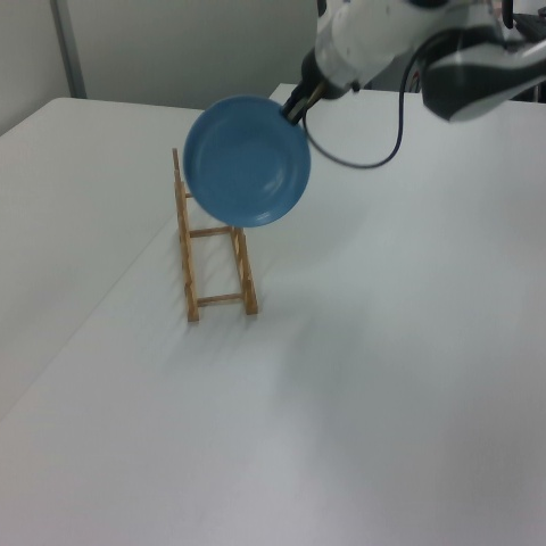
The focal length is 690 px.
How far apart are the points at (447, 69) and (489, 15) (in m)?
0.08
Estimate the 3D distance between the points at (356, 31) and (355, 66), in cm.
5.3
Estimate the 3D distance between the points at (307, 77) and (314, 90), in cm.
1.8
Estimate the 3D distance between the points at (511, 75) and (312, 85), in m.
0.25
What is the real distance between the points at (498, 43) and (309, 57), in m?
0.23
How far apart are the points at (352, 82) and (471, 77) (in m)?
0.15
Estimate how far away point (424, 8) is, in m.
0.72
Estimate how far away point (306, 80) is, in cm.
91.6
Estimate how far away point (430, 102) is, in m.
0.81
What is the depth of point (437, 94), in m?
0.80
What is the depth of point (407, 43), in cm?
77.2
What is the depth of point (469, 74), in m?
0.77
